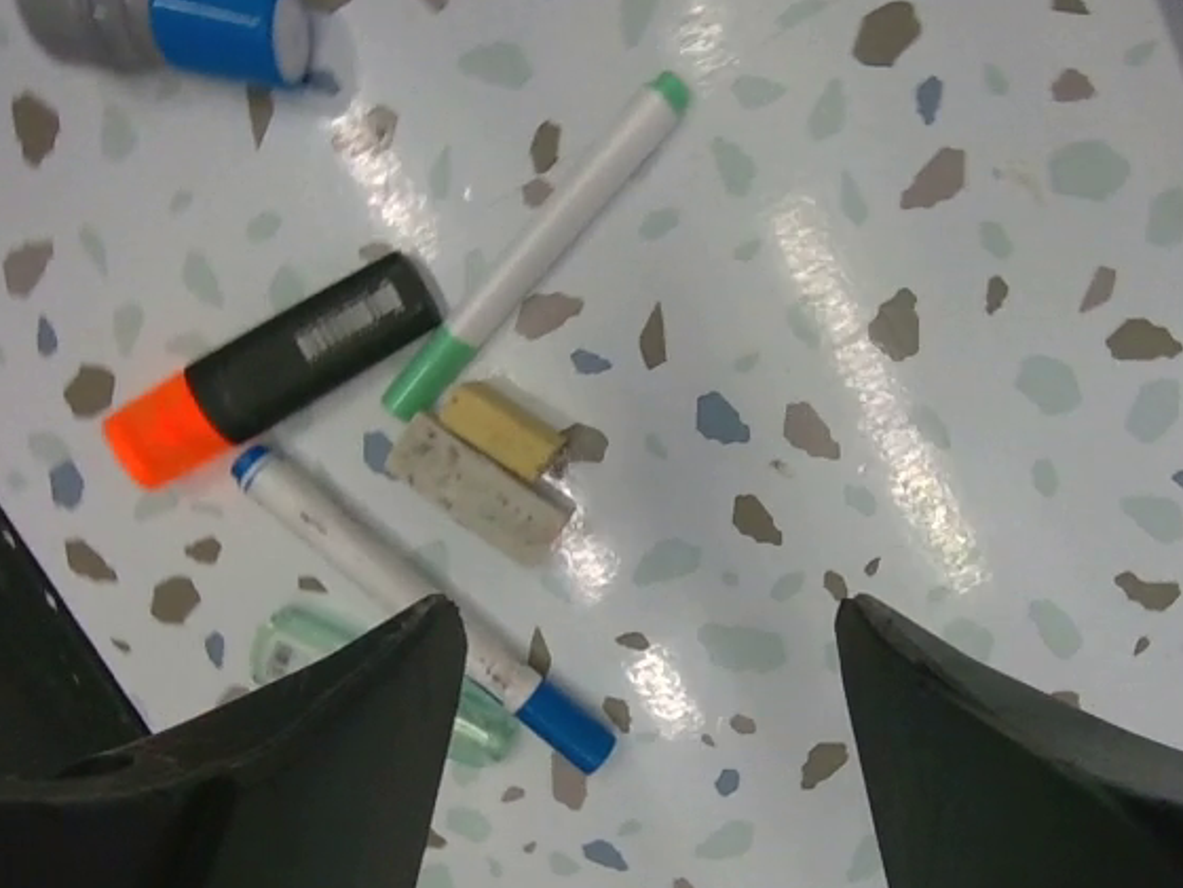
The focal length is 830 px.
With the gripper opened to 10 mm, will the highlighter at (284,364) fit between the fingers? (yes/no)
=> no
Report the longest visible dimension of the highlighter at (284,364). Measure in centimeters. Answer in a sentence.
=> Measured end to end, the highlighter at (284,364) is approximately 11 cm.
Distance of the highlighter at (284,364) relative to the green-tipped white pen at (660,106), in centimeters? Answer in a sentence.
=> In the real scene, the green-tipped white pen at (660,106) and the highlighter at (284,364) are separated by 13 cm, point to point.
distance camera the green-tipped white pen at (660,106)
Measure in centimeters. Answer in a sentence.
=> From the viewpoint of this photo, the green-tipped white pen at (660,106) is 22 cm away.
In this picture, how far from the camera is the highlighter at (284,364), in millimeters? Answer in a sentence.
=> The distance from the camera to the highlighter at (284,364) is 237 mm.
